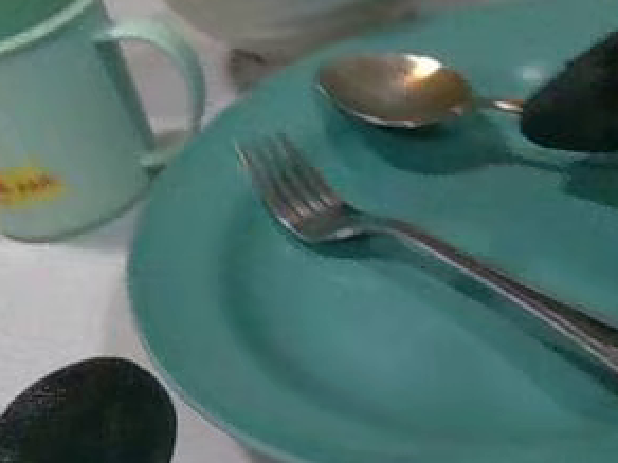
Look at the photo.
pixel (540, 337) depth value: 22.5 centimetres
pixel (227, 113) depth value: 31.5 centimetres
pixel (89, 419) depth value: 8.3 centimetres
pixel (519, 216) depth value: 27.0 centimetres
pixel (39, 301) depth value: 30.7 centimetres
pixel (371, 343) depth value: 24.2 centimetres
